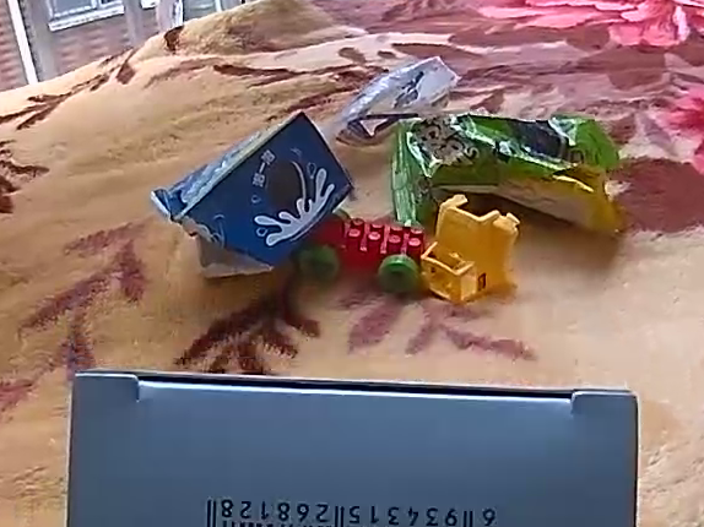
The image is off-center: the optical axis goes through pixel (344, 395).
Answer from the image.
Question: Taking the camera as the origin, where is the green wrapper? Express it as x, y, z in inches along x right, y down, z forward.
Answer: (3.0, -4.3, 14.9)

